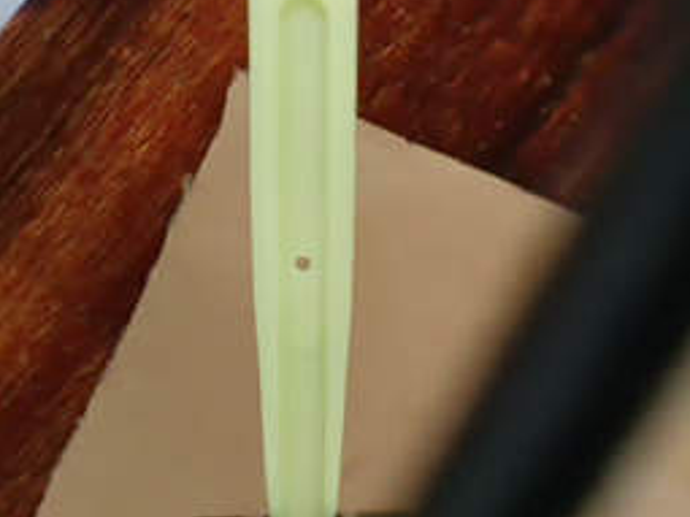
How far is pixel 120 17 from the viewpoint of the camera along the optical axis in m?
0.394

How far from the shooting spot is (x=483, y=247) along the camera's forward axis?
15.20 inches

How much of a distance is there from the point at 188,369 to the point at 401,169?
0.093 metres

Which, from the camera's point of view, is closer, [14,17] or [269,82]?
[269,82]

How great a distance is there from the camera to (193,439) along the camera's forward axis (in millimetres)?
386

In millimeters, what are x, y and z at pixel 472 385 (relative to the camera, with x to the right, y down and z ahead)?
(40, 40, 385)

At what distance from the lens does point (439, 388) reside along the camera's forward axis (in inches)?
15.13

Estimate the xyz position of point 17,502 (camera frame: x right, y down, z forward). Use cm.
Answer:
(-10.4, 7.7, 38.9)

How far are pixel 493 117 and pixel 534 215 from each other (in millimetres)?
34

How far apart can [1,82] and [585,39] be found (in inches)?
7.47

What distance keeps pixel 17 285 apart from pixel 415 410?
13.4 centimetres

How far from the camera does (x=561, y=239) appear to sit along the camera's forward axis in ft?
1.267

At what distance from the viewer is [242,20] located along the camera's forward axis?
394 mm

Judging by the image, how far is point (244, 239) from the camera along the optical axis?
0.388 m

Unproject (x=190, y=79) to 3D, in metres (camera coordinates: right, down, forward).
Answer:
(-0.050, -0.058, 0.393)

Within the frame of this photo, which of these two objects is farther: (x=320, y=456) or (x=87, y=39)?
(x=87, y=39)

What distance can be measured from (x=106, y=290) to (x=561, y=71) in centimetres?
16.2

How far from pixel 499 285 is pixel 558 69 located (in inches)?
2.86

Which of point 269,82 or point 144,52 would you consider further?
point 144,52

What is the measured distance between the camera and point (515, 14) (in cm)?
39.4

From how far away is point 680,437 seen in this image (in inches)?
15.05
